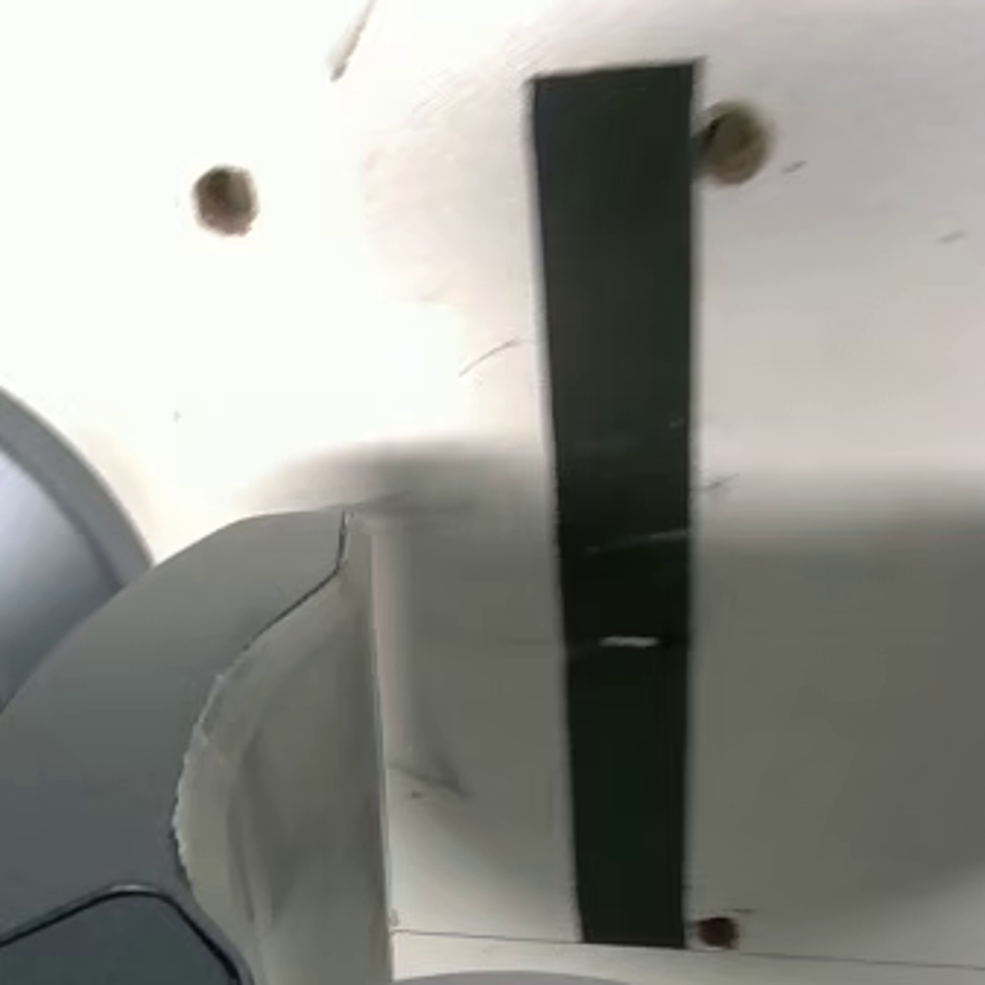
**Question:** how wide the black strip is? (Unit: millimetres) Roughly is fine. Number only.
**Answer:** 19

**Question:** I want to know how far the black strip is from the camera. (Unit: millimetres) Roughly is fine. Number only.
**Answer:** 162

